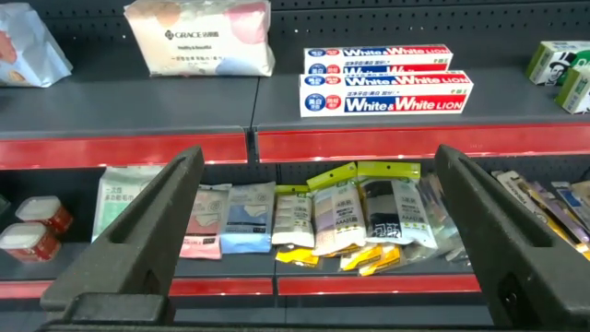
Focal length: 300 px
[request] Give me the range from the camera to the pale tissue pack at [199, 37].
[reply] 16.6 inches
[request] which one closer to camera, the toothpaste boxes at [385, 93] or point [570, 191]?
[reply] The toothpaste boxes at [385, 93]
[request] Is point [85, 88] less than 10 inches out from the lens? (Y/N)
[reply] N
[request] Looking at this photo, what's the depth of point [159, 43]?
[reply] 17.1 inches
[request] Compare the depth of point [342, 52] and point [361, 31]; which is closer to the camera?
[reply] Point [342, 52]
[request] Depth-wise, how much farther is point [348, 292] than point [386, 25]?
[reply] 4.3 inches
